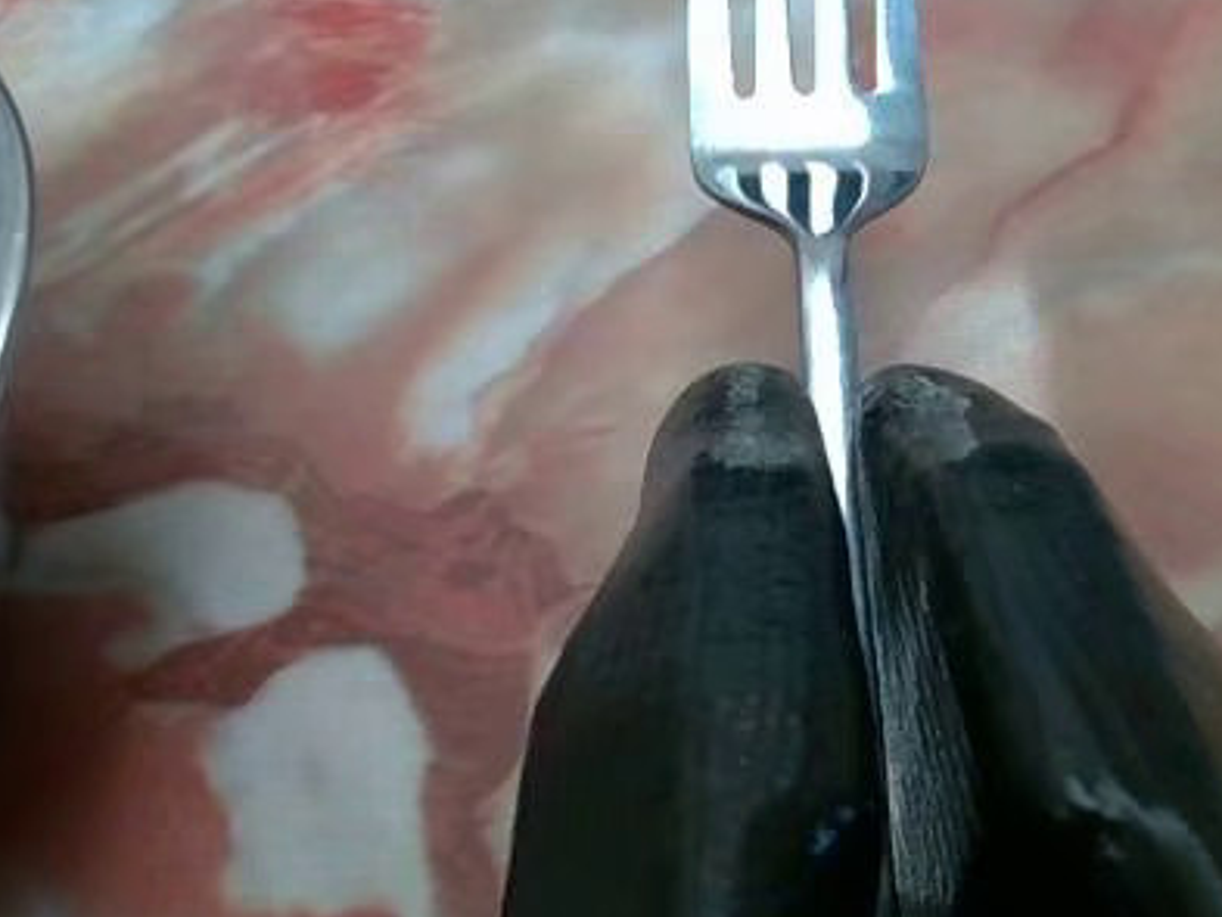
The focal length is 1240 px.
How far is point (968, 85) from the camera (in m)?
0.168
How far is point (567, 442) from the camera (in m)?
0.136
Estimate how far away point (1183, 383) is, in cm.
13.1
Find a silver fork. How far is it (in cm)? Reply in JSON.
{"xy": [816, 156], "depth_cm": 14.3}
